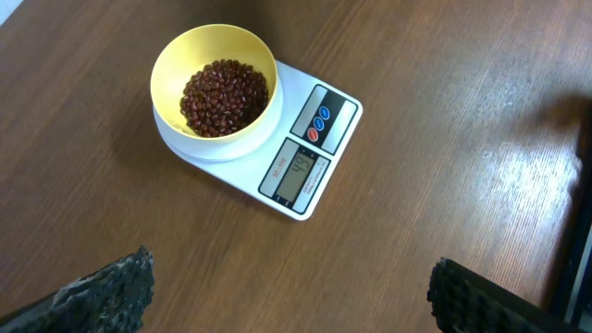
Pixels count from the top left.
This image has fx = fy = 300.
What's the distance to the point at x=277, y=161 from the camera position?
Approx. 32.4 centimeters
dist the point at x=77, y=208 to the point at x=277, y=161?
Approx. 23.6 centimeters
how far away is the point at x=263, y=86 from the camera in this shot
Approx. 31.8 centimeters
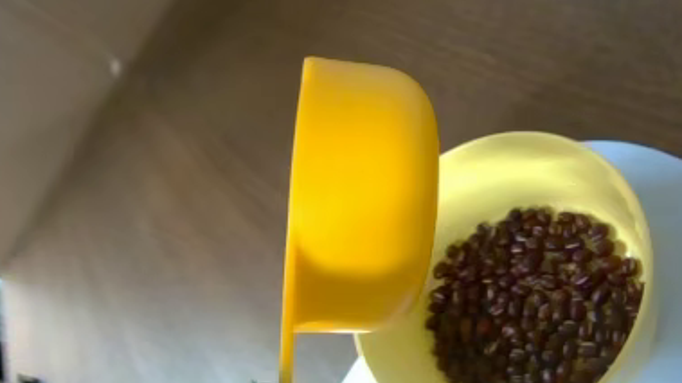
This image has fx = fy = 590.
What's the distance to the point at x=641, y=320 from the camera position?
Approx. 17.9 centimeters
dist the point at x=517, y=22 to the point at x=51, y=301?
Approx. 62.1 centimeters
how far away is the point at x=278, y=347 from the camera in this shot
Approx. 40.1 centimeters
